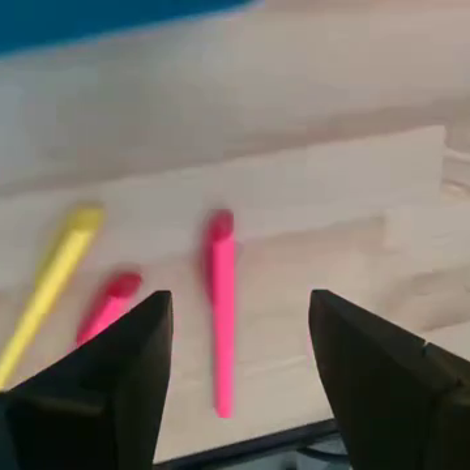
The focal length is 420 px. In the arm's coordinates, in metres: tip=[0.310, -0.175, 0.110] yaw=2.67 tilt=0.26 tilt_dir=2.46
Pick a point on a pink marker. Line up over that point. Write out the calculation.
Pink marker: pixel (221, 229)
Spot straight below the gripper: (170, 190)
Offset right in the picture ~ 0.025 m
Offset up in the picture ~ -0.020 m
Picture right, in the arm's axes = (cos(yaw), sin(yaw)) = (cos(2.67), sin(2.67)) = (-0.891, 0.454)
Picture up, in the arm's axes = (-sin(yaw), cos(yaw)) = (-0.454, -0.891)
Move = offset right * picture right + offset up * picture up = 0.025 * (-0.891, 0.454) + (-0.020) * (-0.454, -0.891) = (-0.013, 0.029) m
Goal = tip + move = (0.310, -0.175) + (-0.013, 0.029) = (0.297, -0.146) m
Length of the move = sqrt((-0.013)**2 + 0.029**2) = 0.032 m
Lined up to begin with (within 0.02 m)? 0.032 >= 0.02, so no
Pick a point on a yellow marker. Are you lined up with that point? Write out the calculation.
Yellow marker: pixel (85, 221)
Spot straight below the gripper: (170, 190)
Offset right in the picture ~ -0.042 m
Offset up in the picture ~ -0.012 m
Picture right, in the arm's axes = (cos(yaw), sin(yaw)) = (cos(2.67), sin(2.67)) = (-0.891, 0.454)
Picture up, in the arm's axes = (-sin(yaw), cos(yaw)) = (-0.454, -0.891)
Move = offset right * picture right + offset up * picture up = -0.042 * (-0.891, 0.454) + (-0.012) * (-0.454, -0.891) = (0.043, -0.008) m
Goal = tip + move = (0.310, -0.175) + (0.043, -0.008) = (0.353, -0.183) m
Length of the move = sqrt(0.043**2 + (-0.008)**2) = 0.044 m
Lined up (within 0.02 m)? 0.044 >= 0.02, so no
